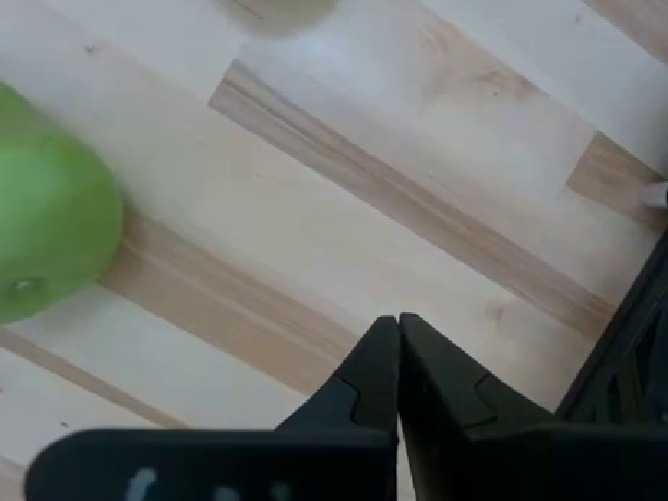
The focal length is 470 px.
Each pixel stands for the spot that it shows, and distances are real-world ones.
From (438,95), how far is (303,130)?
6.3cm

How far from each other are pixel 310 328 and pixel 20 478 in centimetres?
14.2

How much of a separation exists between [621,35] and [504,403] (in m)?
0.222

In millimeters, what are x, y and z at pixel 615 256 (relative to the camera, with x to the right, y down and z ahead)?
(136, 3, 222)

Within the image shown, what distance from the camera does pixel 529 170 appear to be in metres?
0.216

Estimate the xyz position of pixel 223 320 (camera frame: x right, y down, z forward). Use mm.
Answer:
(-49, 31, 209)

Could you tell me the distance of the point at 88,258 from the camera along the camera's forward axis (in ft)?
0.544

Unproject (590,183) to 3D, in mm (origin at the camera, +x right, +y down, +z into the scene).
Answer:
(122, -32, 219)

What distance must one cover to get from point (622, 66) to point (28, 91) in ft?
0.860

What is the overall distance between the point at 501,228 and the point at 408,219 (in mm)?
45

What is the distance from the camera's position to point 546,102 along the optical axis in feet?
0.702

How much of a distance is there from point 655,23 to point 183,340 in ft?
0.860

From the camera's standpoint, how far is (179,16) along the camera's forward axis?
0.648 feet

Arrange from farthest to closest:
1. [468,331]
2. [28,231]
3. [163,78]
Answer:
[468,331], [163,78], [28,231]

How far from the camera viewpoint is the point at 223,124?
0.663ft

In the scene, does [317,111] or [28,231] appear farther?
[317,111]

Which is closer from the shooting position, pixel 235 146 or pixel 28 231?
pixel 28 231

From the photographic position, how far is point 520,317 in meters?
0.221

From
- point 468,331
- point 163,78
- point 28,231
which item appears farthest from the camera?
point 468,331

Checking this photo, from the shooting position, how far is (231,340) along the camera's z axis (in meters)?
0.210

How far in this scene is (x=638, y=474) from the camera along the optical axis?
0.035 metres

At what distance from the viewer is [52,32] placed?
0.194 meters
